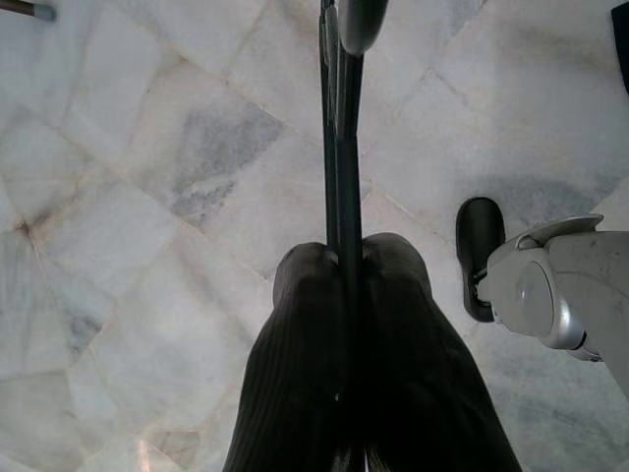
pixel column 379, row 139 distance from lens: 636 millimeters.
less depth (pixel column 387, row 138 vs pixel column 154, row 230): Pixel column 387, row 138.
far object pixel column 130, row 453 vs pixel column 443, row 145: Pixel column 130, row 453.
range pixel column 11, row 455 to pixel column 130, row 453: 297 millimeters.
